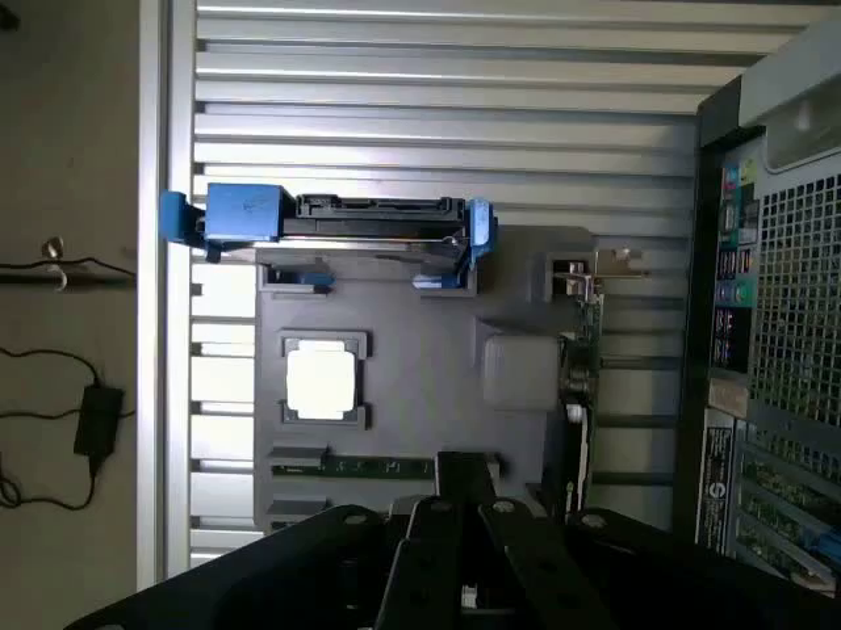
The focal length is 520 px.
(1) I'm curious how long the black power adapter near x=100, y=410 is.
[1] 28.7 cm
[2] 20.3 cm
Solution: [2]
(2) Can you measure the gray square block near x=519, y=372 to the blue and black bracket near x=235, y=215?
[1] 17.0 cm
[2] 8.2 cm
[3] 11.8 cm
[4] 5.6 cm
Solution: [3]
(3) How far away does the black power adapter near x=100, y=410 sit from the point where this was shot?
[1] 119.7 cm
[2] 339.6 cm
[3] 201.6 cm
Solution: [1]
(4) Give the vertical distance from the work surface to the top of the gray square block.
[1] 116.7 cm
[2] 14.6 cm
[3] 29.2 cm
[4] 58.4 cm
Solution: [2]
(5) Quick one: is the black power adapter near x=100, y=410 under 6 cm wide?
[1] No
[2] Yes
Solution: [1]
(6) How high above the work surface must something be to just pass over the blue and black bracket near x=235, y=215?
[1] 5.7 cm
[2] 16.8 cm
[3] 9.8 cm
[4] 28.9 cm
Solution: [2]
